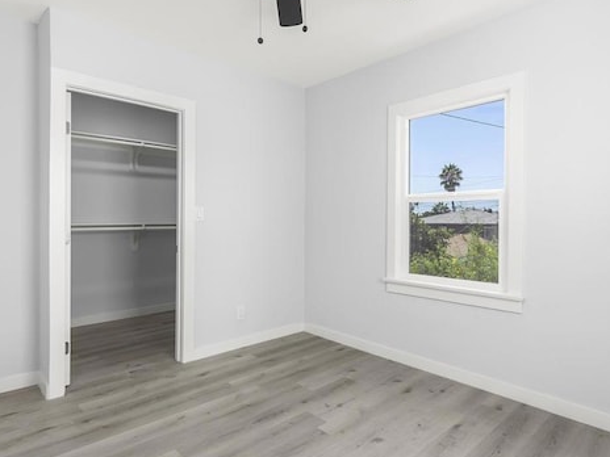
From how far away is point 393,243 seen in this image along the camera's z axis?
128 inches

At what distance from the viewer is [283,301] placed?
158 inches

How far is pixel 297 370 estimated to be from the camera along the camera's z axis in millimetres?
3114

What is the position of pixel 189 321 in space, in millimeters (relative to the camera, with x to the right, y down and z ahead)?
(-919, 751, 3366)

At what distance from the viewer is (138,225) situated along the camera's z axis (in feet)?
15.2

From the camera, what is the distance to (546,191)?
2.32m

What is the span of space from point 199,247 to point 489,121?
2.48 meters

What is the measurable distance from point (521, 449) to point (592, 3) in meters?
2.48

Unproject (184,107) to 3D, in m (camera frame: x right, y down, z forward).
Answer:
(-0.95, -0.98, 3.29)

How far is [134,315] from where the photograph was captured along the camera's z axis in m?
4.89

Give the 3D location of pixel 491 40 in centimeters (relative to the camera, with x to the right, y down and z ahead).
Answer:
(126, -128, 256)

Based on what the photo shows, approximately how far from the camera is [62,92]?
9.05 ft

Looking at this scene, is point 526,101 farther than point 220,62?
No

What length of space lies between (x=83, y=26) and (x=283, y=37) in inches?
52.4

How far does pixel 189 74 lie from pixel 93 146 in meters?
1.78

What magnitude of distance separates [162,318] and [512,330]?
377 centimetres

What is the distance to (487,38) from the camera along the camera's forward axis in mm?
2576

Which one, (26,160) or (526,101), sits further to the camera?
(26,160)

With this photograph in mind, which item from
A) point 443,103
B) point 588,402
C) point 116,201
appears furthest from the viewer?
point 116,201

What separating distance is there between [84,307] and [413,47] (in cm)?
421

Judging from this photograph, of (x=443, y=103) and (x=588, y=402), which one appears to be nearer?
(x=588, y=402)

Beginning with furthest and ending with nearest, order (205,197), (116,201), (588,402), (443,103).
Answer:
(116,201) → (205,197) → (443,103) → (588,402)

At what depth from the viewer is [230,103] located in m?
3.58
